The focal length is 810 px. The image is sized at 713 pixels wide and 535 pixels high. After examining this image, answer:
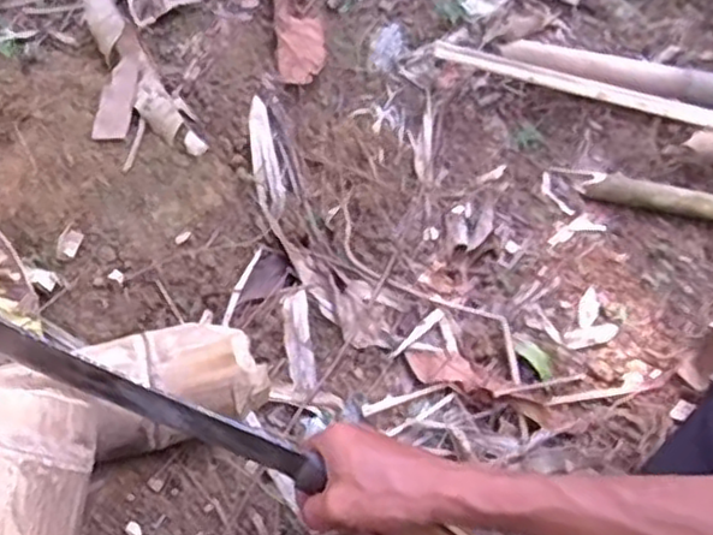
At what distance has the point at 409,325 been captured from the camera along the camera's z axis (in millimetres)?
699

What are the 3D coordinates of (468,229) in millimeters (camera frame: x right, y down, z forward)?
(98, -34, 740)

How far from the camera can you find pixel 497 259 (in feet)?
2.401

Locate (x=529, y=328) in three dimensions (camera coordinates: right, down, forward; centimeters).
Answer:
(14.4, 5.2, 70.8)

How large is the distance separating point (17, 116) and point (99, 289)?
0.576 feet

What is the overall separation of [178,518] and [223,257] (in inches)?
8.72

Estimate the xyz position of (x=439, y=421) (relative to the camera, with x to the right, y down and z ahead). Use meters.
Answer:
(0.063, 0.121, 0.648)

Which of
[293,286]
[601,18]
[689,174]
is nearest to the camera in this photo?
[293,286]

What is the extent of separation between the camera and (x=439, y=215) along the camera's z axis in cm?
74.8

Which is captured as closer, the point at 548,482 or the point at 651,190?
the point at 548,482

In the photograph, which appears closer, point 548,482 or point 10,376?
point 548,482

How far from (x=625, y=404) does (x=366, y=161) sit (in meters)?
0.302

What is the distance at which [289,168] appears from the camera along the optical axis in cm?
74.2

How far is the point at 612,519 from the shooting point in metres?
0.459

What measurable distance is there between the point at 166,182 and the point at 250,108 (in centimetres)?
11.4

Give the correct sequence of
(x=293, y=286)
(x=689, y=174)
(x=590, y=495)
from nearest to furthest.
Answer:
1. (x=590, y=495)
2. (x=293, y=286)
3. (x=689, y=174)

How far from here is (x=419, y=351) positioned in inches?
26.84

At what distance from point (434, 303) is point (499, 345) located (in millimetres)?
64

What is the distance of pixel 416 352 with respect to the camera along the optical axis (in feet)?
2.236

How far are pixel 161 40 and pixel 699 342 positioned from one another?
0.548 metres

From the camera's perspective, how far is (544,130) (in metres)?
0.803

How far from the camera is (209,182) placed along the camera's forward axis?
713mm

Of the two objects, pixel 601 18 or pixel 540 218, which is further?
pixel 601 18
